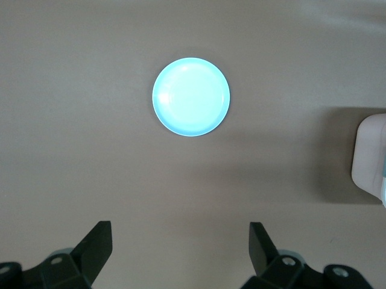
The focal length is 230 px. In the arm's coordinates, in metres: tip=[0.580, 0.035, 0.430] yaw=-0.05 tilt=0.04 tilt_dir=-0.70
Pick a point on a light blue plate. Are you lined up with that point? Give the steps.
Light blue plate: at (191, 96)
Spot straight below the gripper: (185, 152)
Offset right in the image ≈ 0.016 m
Offset up in the image ≈ 0.140 m
Image right, in the arm's axes = (cos(yaw), sin(yaw)) = (cos(-0.05), sin(-0.05)) = (0.999, -0.050)
Image up, in the arm's axes = (-sin(yaw), cos(yaw)) = (0.050, 0.999)
Move = offset right × image right + offset up × image up = 0.016 × (0.999, -0.050) + 0.140 × (0.050, 0.999) = (0.023, 0.139) m
New position = tip + move = (0.580, 0.035) + (0.023, 0.139) = (0.603, 0.174) m
Distance to move = √(0.023² + 0.139²) = 0.141 m
Lined up (within 0.02 m)? 0.141 ≥ 0.02, so no
